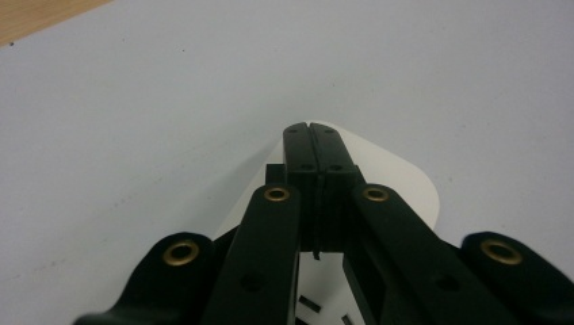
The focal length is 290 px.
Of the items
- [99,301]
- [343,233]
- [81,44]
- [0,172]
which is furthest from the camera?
[81,44]

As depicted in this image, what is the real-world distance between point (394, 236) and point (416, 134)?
0.12 metres

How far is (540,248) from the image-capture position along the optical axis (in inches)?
5.48

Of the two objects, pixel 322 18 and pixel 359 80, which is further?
pixel 322 18

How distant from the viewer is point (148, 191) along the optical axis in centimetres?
14.1

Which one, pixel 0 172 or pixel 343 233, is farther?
pixel 0 172

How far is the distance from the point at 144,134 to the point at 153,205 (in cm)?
4.1

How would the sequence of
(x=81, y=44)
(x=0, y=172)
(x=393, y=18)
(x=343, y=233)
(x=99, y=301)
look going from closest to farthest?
(x=343, y=233) → (x=99, y=301) → (x=0, y=172) → (x=81, y=44) → (x=393, y=18)

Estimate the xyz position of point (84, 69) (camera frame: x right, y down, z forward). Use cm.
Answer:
(-12.1, -5.6, 17.5)

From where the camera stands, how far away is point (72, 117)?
0.520 ft

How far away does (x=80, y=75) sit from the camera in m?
0.17

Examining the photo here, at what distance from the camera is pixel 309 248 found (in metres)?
0.09

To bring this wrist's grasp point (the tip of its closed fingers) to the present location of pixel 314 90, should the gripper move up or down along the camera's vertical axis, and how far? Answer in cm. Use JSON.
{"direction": "up", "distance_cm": 3.9}

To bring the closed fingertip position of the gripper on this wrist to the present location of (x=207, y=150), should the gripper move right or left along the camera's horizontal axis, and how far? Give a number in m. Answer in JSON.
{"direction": "left", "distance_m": 0.046}

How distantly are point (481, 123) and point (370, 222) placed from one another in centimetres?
14.7

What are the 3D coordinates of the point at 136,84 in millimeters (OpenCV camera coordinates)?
(-88, -46, 171)

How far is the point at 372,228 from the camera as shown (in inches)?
2.54

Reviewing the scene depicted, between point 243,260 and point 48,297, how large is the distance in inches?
4.47

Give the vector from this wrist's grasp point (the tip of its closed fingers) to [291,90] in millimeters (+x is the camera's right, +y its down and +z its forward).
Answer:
(-2, -39, 67)

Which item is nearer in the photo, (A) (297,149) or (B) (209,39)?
(A) (297,149)

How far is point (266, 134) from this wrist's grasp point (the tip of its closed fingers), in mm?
55

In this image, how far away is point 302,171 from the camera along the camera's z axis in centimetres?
8.3

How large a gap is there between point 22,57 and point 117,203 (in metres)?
0.12

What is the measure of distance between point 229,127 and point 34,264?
0.10 metres

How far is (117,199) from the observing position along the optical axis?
138mm

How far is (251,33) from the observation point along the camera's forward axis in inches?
7.73

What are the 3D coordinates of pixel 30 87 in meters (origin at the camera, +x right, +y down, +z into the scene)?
(-0.147, -0.043, 0.167)
